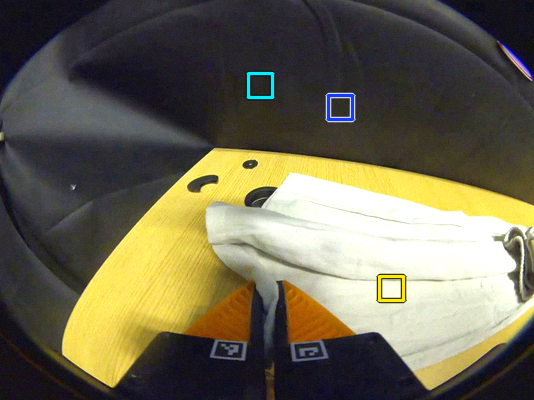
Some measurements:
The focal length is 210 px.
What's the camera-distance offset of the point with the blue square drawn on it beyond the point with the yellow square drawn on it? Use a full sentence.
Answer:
Seen from the camera, the point with the blue square drawn on it lies further off than the point with the yellow square drawn on it by about 0.092 metres.
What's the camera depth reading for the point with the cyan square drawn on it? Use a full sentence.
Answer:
In camera coordinates, the point with the cyan square drawn on it has a depth of 0.207 metres.
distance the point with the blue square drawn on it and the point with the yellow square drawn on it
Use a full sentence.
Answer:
Between the point with the blue square drawn on it and the point with the yellow square drawn on it, the distance is 0.230 metres.
